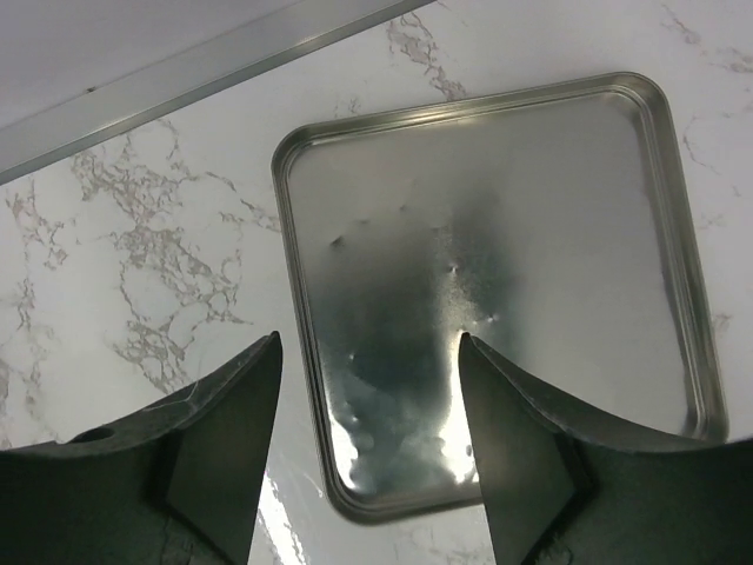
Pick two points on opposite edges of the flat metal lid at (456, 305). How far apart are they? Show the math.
Actual size: about 19.5 cm
Edges: (299, 332), (698, 264)
Size in pixels = sqrt((698 - 299)^2 + (332 - 264)^2) = 405 px
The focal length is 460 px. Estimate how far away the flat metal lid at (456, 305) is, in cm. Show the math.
Depth = focal length * actual size / size in pixels = 460 * 19.5 / 405 = 22.1 cm
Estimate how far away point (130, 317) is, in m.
0.22
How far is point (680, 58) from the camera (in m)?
0.23
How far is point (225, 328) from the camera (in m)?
0.22
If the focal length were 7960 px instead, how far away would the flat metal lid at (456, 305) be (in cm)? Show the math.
Depth = focal length * actual size / size in pixels = 7960 * 19.5 / 405 = 383.3 cm
